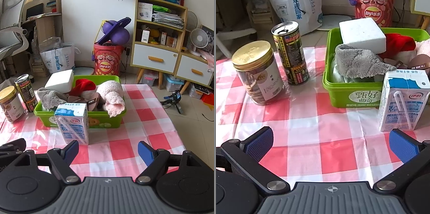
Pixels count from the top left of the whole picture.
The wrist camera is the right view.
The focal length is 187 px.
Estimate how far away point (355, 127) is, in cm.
31.1
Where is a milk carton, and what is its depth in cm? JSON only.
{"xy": [404, 100], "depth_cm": 24.6}
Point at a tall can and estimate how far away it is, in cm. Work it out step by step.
Position in the image: (290, 54)
Opposite edges: (280, 57), (303, 50)
Size in pixels = √((303 - 280)² + (57 - 50)²) = 24 px
Actual size ≈ 4.7 cm
Depth = focal length · actual size / size in pixels = 187 · 4.7 / 24 = 36.6 cm
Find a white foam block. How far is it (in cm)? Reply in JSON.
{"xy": [363, 34], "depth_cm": 30.2}
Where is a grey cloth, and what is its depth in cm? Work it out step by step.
Position in the image: (358, 64)
Opposite edges: (361, 78), (368, 49)
Size in pixels = √((368 - 361)² + (78 - 49)²) = 30 px
Actual size ≈ 4.4 cm
Depth = focal length · actual size / size in pixels = 187 · 4.4 / 30 = 27.4 cm
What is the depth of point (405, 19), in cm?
114.5
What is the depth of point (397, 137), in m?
0.125
